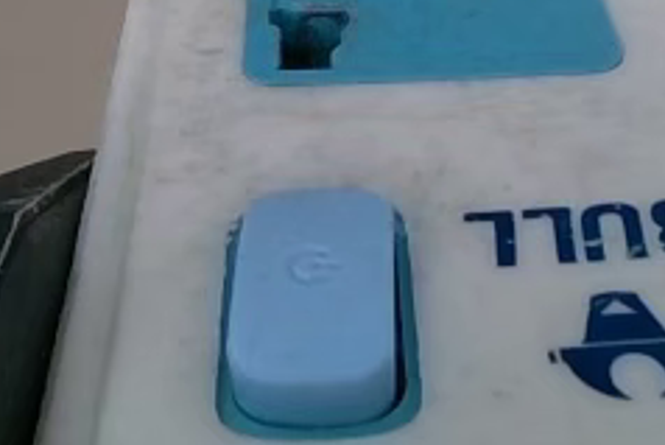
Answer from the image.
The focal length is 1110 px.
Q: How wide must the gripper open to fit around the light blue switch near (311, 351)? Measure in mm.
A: I'd say 10 mm.
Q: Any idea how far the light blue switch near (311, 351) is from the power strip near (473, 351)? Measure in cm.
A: 1 cm
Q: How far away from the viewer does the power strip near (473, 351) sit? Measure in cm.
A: About 7 cm from the camera.
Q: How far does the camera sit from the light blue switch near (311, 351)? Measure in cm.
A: 7 cm.
